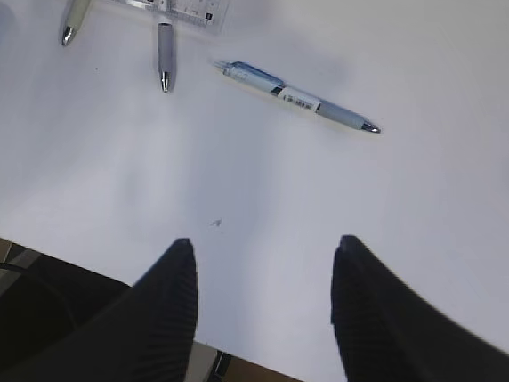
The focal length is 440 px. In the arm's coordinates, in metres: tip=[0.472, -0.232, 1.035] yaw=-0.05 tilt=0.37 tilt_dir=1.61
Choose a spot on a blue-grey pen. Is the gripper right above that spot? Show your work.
Blue-grey pen: at (240, 71)
Where the gripper would land: (265, 171)
Gap right in the picture ≈ -0.020 m
Gap up in the picture ≈ 0.082 m
Picture right, in the arm's axes = (cos(yaw), sin(yaw)) = (cos(-0.05), sin(-0.05)) = (0.999, -0.050)
Picture up, in the arm's axes = (-sin(yaw), cos(yaw)) = (0.050, 0.999)
Move = gap right * picture right + gap up * picture up = -0.020 * (0.999, -0.050) + 0.082 * (0.050, 0.999) = (-0.016, 0.083) m
New position = tip + move = (0.472, -0.232) + (-0.016, 0.083) = (0.456, -0.149) m
Distance to move = sqrt((-0.016)^2 + 0.083^2) = 0.085 m
Lined up (within 0.02 m)? 0.085 >= 0.02, so no
